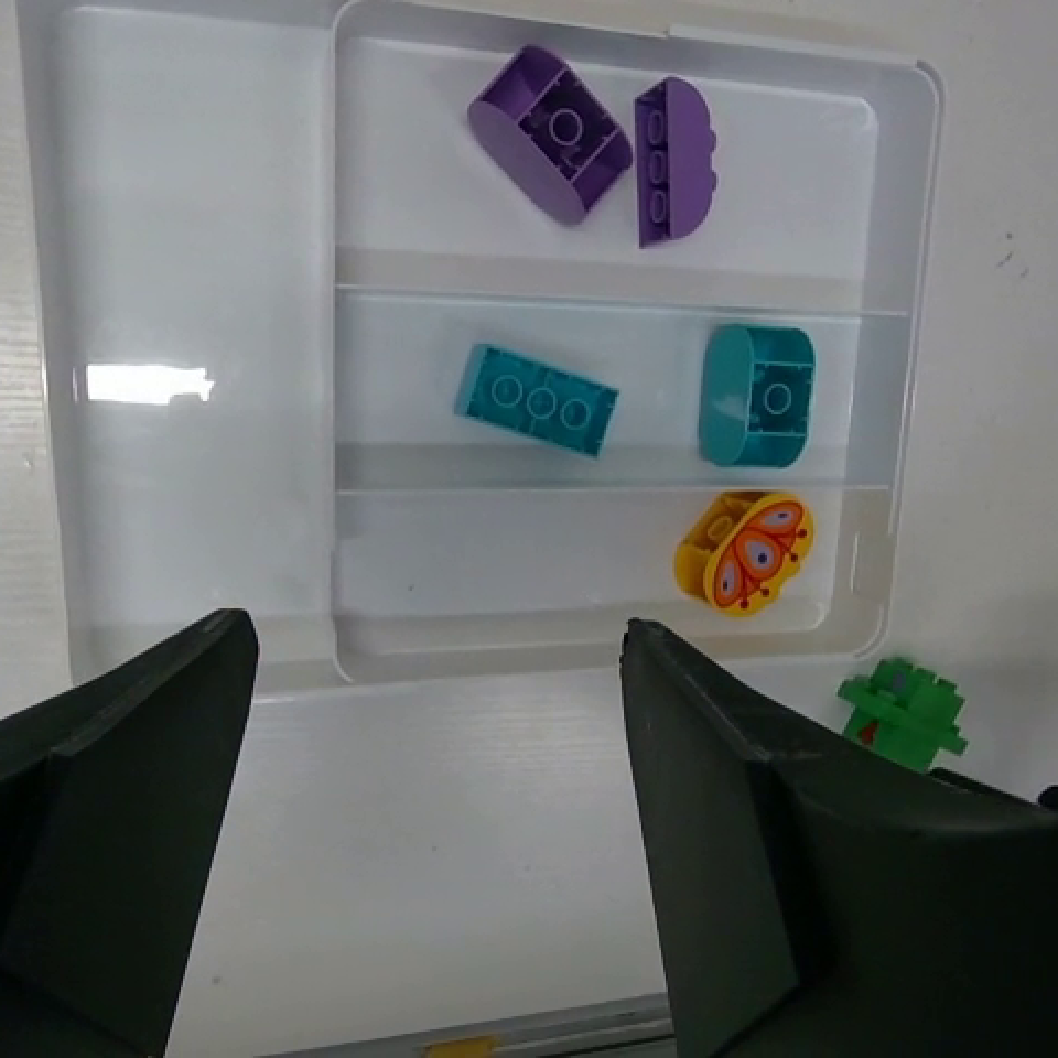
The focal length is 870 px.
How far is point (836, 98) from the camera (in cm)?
39.7
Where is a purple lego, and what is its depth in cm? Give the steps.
Location: (536, 120)
Endpoints: (496, 79), (605, 188)
Size in pixels = sqrt((605 - 496)^2 + (188 - 79)^2) = 154 px
Actual size ≈ 6.0 cm
Distance = focal length * actual size / size in pixels = 870 * 6.0 / 154 = 33.9 cm
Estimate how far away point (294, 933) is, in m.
0.413
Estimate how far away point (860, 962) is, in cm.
6.1
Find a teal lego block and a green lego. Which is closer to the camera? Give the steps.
Teal lego block: pixel (512, 391), depth ≈ 36.8 cm
Green lego: pixel (909, 706), depth ≈ 44.0 cm
Depths: 36.8 < 44.0
Closer: teal lego block
